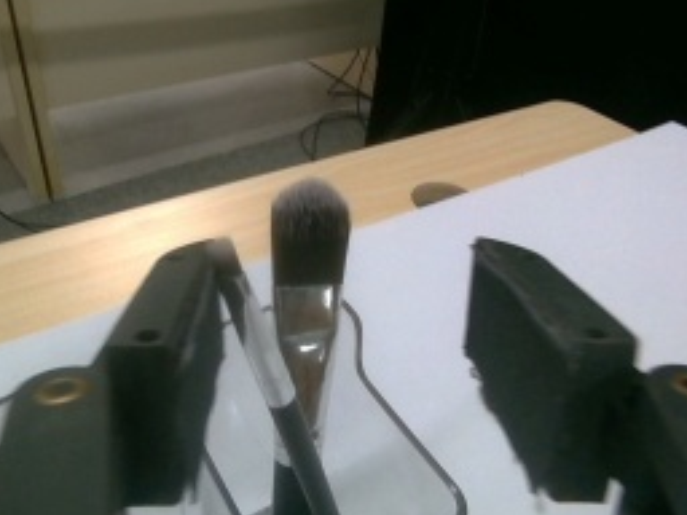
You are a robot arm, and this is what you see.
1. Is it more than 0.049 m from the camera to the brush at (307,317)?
Yes.
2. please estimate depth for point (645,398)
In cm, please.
7.0 cm.
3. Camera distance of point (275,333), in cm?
11.8 cm.
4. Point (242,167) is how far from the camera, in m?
1.705 m.
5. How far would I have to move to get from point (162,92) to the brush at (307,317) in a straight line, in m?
1.466 m.
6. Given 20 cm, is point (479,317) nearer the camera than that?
Yes.
